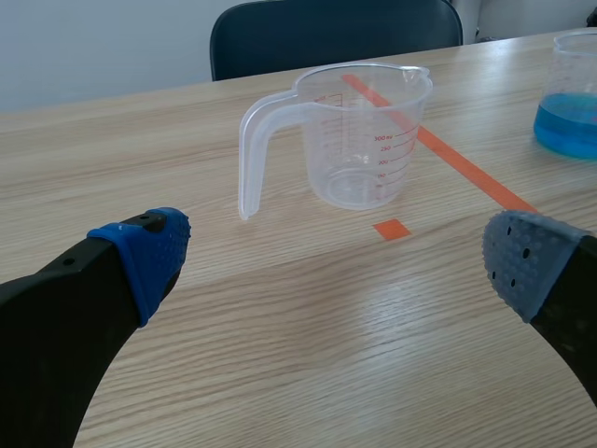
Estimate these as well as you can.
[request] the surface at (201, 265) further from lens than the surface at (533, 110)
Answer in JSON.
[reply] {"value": false}
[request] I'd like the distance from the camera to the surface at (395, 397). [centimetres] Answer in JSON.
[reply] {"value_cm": 17.1}
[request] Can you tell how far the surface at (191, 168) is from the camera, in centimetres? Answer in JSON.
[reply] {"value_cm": 34.9}
